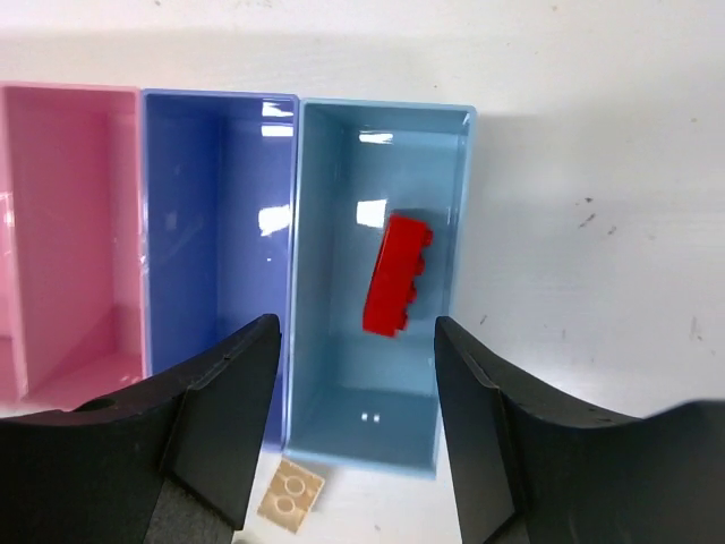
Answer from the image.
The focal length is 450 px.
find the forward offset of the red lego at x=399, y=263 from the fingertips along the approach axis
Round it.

That'd be 7 centimeters.

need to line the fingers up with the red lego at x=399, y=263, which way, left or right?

I'd say right.

